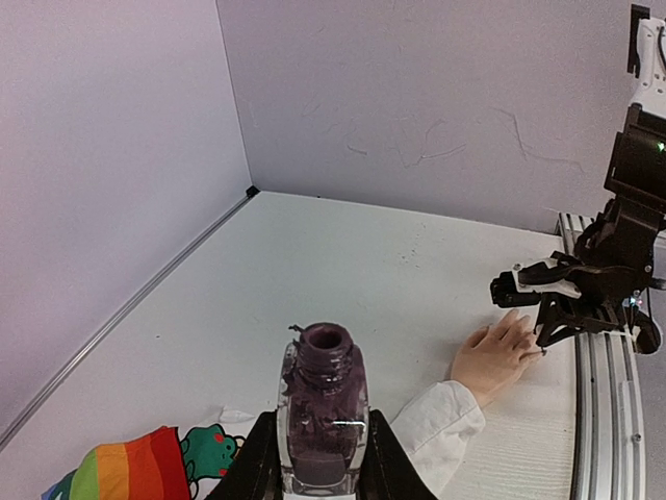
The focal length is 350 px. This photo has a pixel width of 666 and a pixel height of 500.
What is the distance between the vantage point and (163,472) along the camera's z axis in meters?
0.284

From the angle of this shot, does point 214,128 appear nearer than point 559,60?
No

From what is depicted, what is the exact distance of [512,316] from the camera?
0.434 meters

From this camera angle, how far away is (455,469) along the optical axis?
0.301m

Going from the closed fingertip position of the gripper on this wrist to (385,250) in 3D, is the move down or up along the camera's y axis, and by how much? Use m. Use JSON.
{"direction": "up", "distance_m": 0.039}

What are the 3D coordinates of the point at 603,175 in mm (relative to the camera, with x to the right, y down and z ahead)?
(539, -131, 531)

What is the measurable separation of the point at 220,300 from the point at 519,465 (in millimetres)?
498

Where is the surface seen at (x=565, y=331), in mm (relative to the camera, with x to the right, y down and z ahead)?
(281, 103, 339)

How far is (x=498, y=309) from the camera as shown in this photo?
48.0 centimetres

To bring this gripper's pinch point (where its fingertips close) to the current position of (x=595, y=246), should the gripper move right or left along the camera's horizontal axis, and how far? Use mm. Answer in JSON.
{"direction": "right", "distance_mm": 230}

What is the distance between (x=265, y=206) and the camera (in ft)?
2.676

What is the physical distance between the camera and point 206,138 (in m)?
0.746

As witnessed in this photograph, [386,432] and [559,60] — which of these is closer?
[386,432]

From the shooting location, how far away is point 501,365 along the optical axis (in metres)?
0.368

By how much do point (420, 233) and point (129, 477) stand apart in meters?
0.606

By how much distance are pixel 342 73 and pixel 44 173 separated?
0.576 meters

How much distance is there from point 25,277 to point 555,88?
3.065ft

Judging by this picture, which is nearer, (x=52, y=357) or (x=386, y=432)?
(x=386, y=432)

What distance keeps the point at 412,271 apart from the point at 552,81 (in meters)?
0.427

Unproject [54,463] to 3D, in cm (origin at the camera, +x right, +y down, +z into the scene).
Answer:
(-37.0, 30.1, 32.3)

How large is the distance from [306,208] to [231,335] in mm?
363

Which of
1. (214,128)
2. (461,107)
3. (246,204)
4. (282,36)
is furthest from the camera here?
(246,204)

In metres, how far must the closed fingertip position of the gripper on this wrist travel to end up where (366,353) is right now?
0.378

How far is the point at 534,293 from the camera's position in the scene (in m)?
0.307

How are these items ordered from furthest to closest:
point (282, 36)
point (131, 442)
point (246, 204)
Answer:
point (246, 204), point (282, 36), point (131, 442)

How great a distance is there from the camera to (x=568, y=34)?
1.407ft

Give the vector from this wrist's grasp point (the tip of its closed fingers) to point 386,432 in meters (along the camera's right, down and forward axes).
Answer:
(0.015, -0.006, -0.017)
